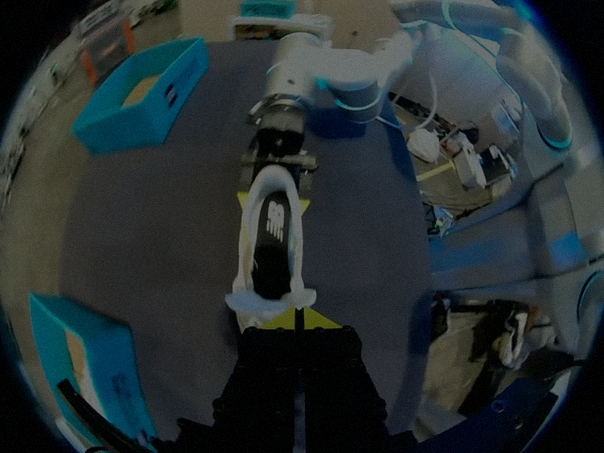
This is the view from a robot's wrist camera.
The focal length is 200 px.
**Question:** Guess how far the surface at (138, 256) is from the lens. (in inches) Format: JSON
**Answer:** {"result_in": 11}

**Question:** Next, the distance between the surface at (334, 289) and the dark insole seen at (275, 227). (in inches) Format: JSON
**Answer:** {"result_in": 6}

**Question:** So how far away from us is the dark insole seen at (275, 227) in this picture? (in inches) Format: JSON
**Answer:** {"result_in": 12}

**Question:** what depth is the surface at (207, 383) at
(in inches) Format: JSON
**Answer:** {"result_in": 10}

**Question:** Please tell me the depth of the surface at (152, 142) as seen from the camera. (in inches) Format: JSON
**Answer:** {"result_in": 13}

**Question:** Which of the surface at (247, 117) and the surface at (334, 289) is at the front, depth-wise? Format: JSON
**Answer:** {"result": "surface at (334, 289)"}

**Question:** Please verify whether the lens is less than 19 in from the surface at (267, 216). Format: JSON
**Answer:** {"result": true}

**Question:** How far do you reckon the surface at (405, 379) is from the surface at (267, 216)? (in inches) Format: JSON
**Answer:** {"result_in": 18}

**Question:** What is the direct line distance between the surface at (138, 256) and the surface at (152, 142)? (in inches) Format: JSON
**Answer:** {"result_in": 10}

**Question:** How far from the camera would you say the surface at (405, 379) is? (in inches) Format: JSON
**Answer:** {"result_in": 12}

